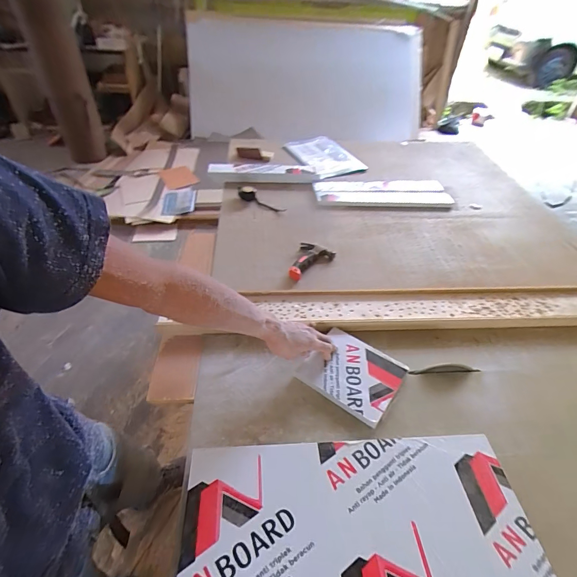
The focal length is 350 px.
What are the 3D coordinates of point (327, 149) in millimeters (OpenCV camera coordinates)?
(178, -626, 1566)

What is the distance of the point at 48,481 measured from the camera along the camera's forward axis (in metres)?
0.410

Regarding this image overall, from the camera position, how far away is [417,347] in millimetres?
800

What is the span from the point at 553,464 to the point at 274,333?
53.7 cm

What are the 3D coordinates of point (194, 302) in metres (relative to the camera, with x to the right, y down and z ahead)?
(-0.127, 0.018, 0.466)

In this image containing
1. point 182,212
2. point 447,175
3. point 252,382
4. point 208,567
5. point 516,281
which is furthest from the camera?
point 182,212

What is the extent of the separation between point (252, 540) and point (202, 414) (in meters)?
0.225

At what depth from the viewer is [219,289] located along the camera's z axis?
50.3 centimetres

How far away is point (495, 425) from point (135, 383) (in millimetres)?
1376

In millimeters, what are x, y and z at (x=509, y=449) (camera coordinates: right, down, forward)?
(398, 289, 624)

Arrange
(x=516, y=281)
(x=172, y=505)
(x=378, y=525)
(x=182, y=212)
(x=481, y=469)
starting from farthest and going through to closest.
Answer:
(x=182, y=212)
(x=172, y=505)
(x=516, y=281)
(x=481, y=469)
(x=378, y=525)

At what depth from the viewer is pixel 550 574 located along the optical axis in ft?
1.516

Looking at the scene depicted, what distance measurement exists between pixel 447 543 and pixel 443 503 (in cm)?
5.0

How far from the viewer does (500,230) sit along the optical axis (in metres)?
1.137

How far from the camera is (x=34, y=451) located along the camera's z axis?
401mm

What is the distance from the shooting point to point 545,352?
0.776 metres

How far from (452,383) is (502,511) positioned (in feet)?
0.791

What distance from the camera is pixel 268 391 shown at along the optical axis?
681mm

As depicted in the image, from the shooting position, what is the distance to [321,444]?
57.7 cm

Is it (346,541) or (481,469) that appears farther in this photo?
(481,469)

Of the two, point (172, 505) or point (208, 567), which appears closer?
point (208, 567)

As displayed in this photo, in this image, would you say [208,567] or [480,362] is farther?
[480,362]

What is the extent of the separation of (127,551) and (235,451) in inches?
34.76
